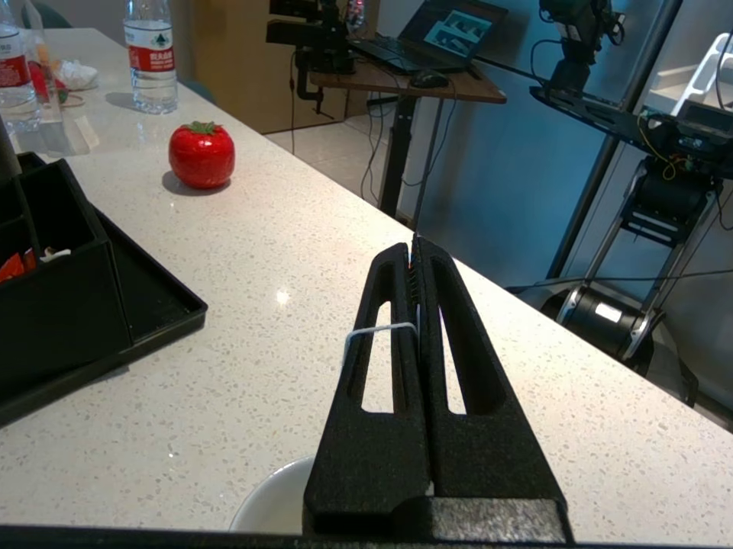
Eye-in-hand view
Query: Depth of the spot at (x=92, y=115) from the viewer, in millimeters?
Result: 728 millimeters
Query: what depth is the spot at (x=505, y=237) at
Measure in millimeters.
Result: 1715 millimeters
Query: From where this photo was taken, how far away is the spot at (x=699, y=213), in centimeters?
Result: 103.8 centimeters
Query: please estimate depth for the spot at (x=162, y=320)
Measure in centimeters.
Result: 40.4 centimeters
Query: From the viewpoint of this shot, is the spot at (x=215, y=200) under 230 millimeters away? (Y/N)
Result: N
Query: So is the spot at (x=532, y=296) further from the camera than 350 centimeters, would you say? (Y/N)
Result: N
